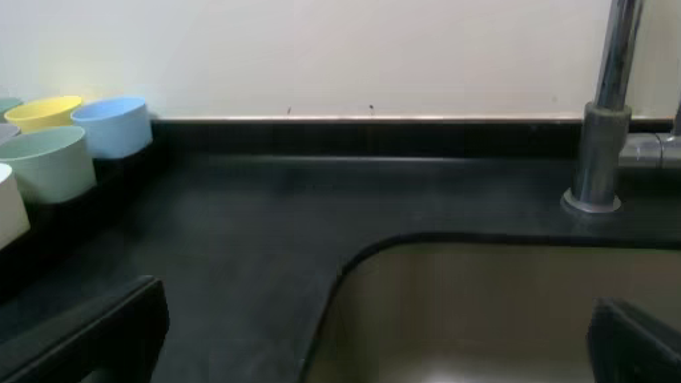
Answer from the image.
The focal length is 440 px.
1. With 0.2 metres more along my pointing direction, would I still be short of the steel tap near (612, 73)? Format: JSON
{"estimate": true}
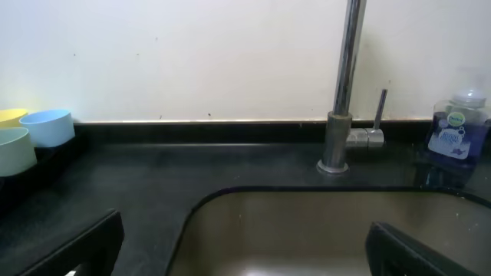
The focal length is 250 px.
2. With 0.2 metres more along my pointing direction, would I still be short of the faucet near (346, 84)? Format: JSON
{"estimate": true}
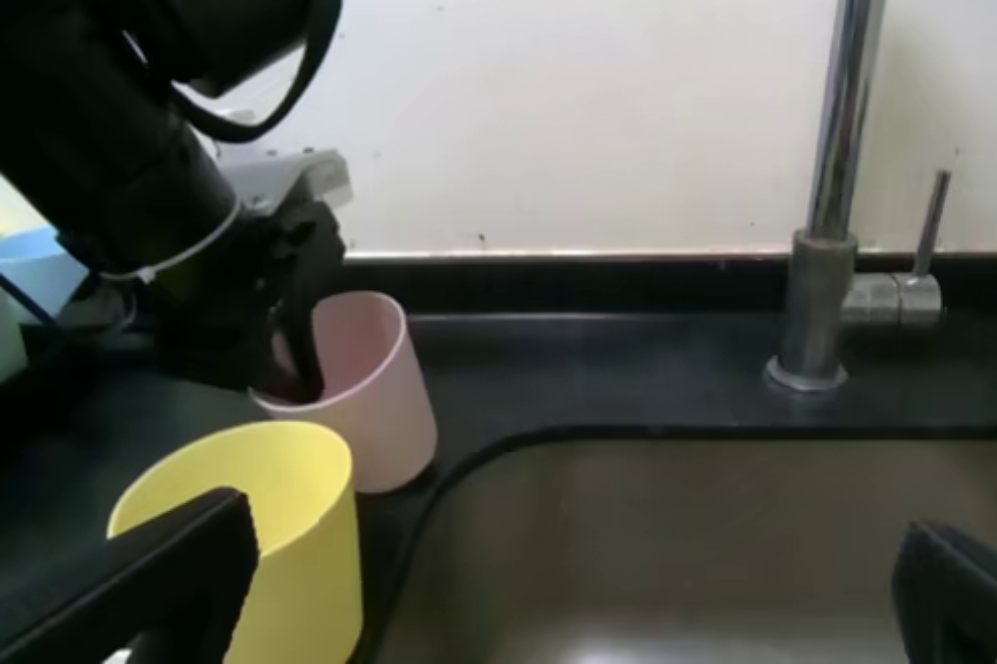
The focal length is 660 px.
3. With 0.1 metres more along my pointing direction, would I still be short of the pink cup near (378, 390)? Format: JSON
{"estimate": true}
